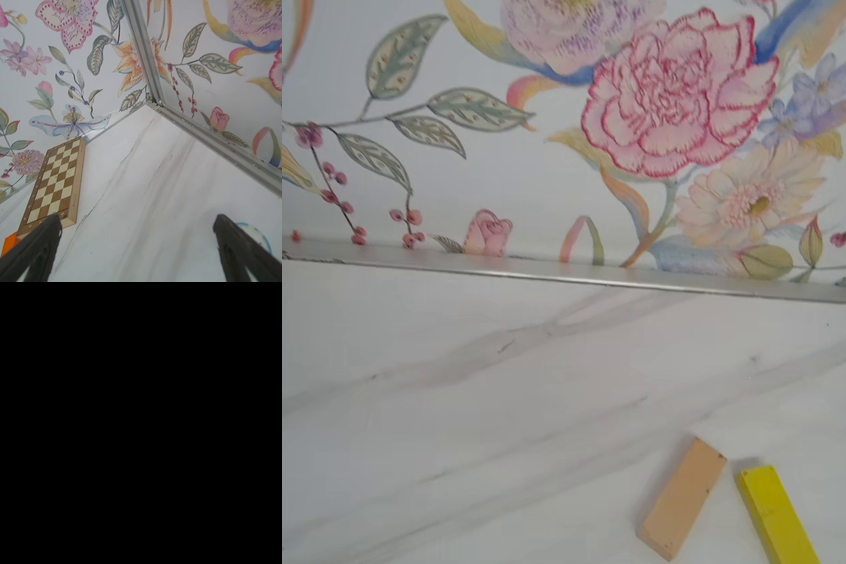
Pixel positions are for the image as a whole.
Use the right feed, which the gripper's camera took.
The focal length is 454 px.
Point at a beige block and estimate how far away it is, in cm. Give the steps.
Location: (684, 508)
Edge pixels: (654, 549), (711, 447)
Apparent size = √((711 - 654)² + (549 - 447)²) = 117 px
Physical size ≈ 8.9 cm
Depth = focal length × physical size / apparent size = 454 × 8.9 / 117 = 34.5 cm
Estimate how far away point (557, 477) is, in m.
0.352
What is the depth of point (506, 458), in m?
0.357
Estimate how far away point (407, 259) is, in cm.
48.6
